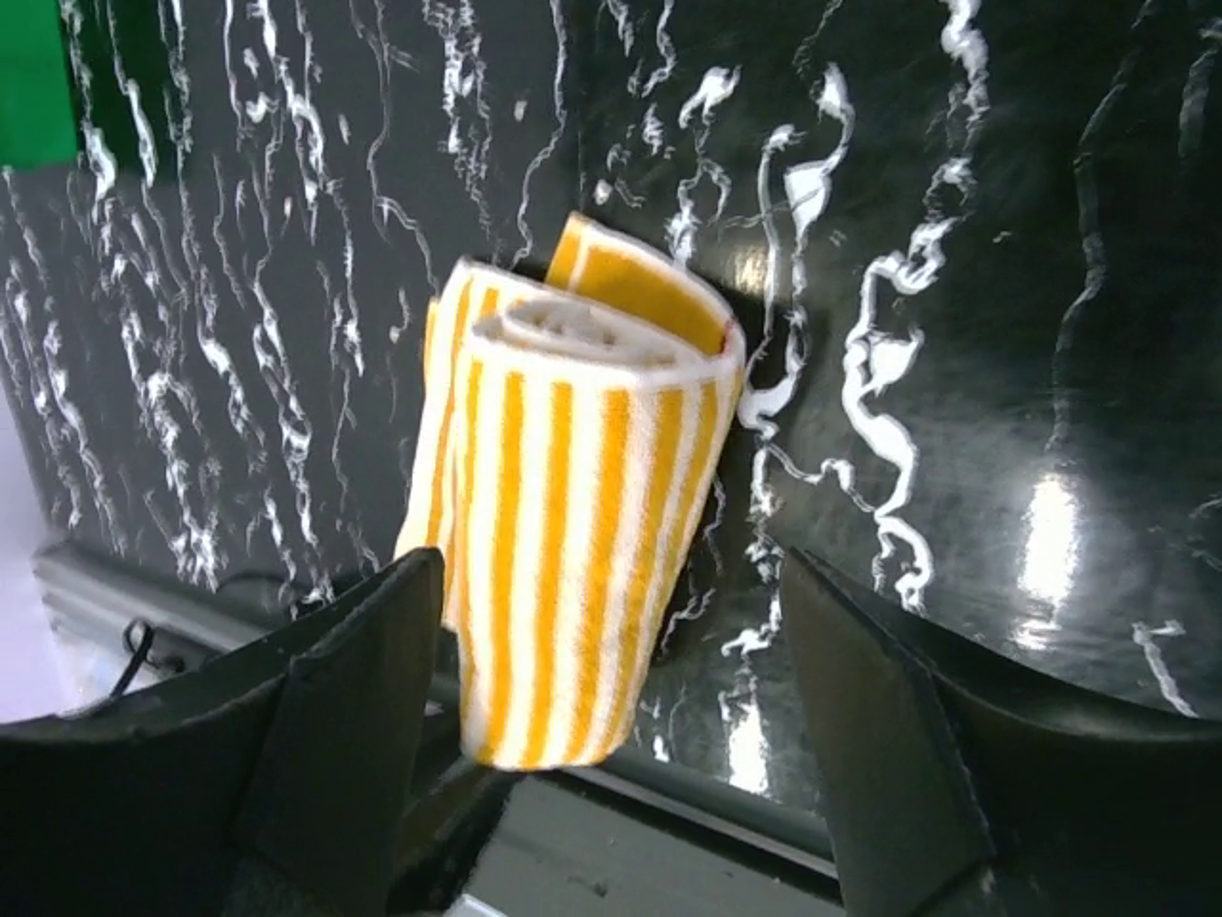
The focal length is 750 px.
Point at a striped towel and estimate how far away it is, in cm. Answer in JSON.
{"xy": [583, 392], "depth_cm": 21.6}
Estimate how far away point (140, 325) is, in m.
0.485
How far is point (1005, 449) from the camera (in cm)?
23.9
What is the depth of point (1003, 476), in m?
0.241
